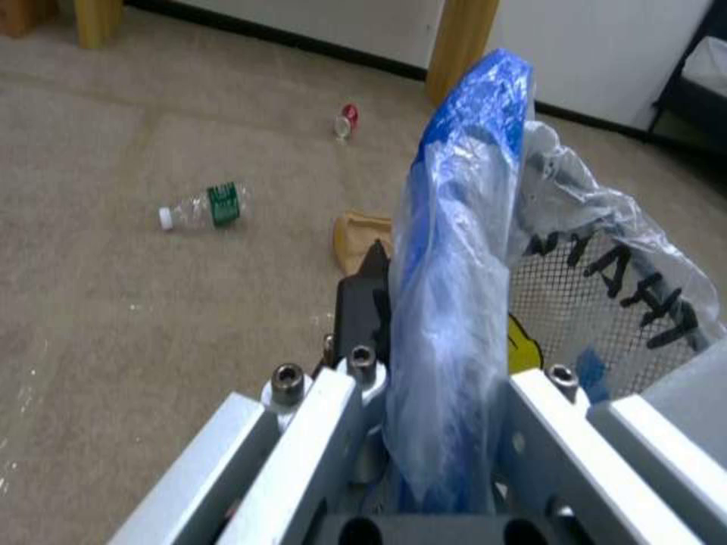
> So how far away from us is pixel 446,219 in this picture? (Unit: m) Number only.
0.10
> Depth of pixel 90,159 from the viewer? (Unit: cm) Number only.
80
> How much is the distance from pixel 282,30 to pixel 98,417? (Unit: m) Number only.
1.55
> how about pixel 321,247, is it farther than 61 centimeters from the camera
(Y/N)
Y
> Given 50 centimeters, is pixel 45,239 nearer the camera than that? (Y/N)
N
